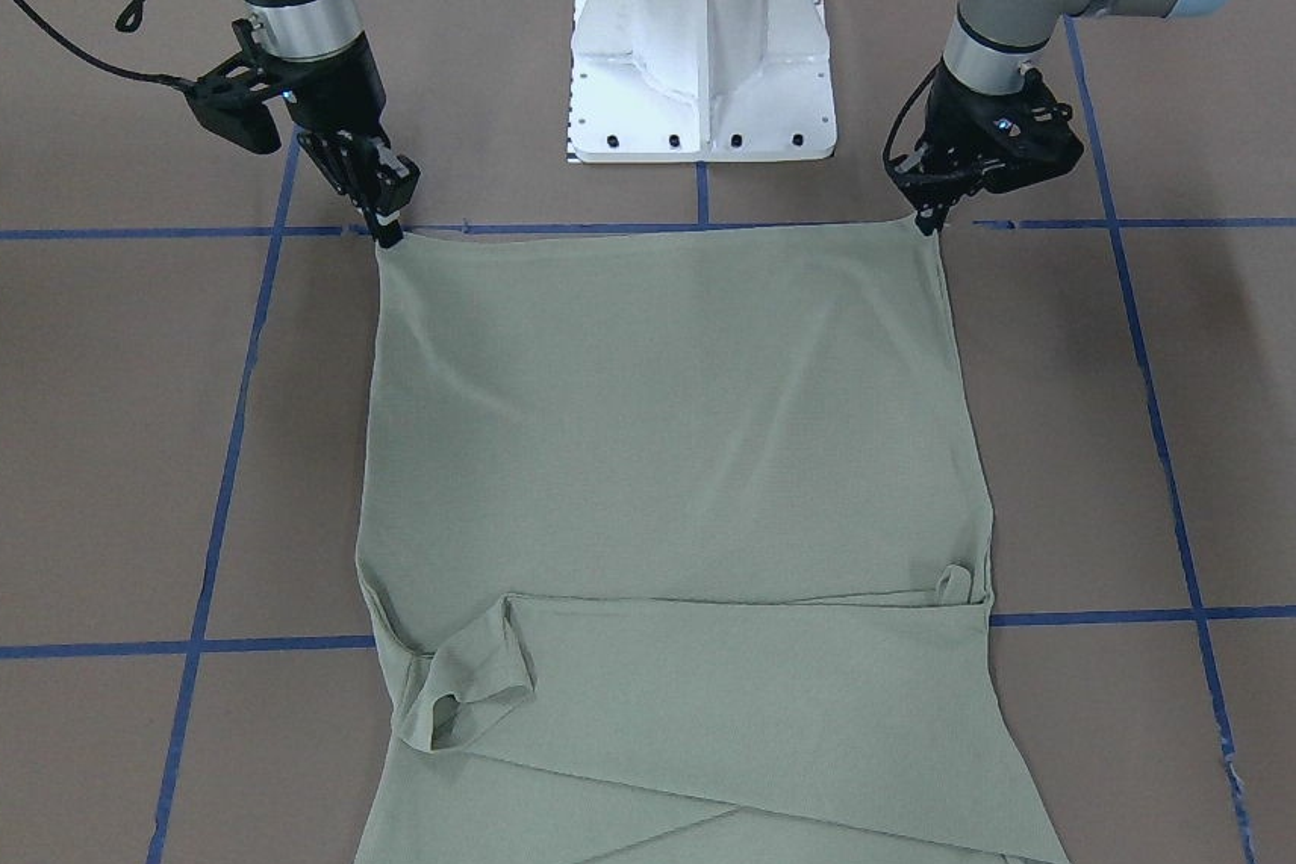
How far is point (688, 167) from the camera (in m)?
1.028
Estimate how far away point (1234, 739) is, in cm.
81.4
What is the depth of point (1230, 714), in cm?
82.2
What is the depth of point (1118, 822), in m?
0.785
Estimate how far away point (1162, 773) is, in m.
0.803
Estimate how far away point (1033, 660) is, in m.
0.838
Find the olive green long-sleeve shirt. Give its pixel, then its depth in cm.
(676, 586), 84.2 cm
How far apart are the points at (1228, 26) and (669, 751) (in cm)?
97.5
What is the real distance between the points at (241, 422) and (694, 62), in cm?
52.1
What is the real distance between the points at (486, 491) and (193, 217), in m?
0.409
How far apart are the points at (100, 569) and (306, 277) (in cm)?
30.8
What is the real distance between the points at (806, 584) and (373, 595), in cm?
34.2
